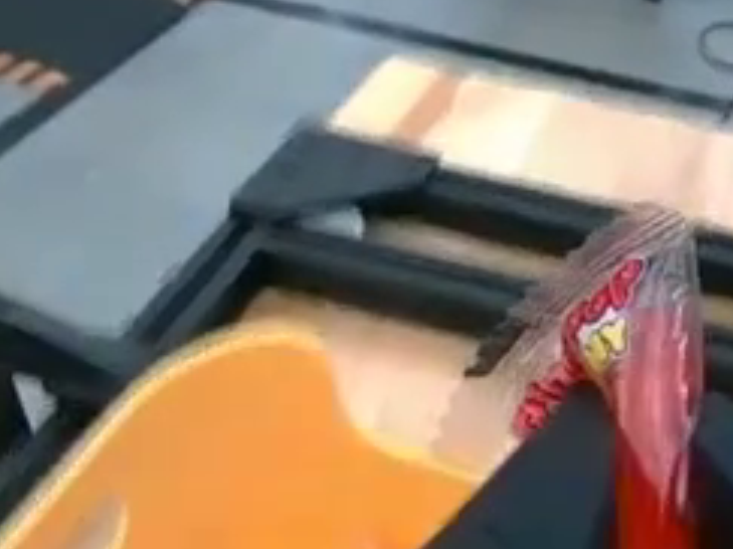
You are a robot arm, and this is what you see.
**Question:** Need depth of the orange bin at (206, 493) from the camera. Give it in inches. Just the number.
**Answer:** 9.5

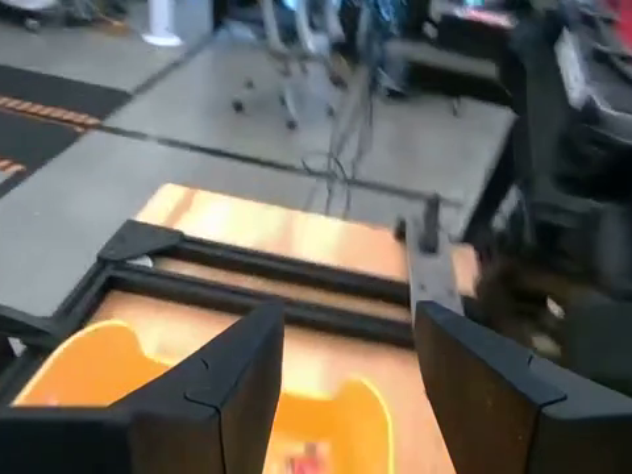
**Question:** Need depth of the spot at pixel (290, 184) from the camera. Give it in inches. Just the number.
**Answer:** 77.7

